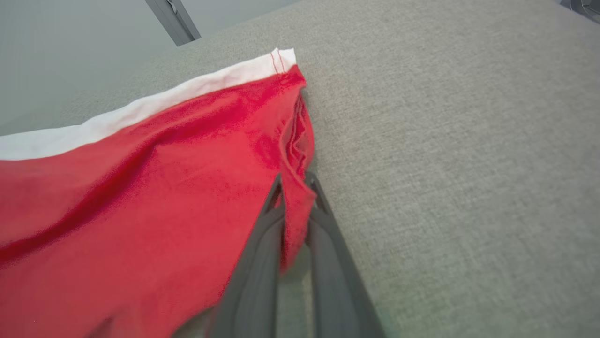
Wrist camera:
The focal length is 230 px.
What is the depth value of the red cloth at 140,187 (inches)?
6.2 inches

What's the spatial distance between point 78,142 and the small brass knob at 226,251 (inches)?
I don't see a small brass knob.

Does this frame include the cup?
no

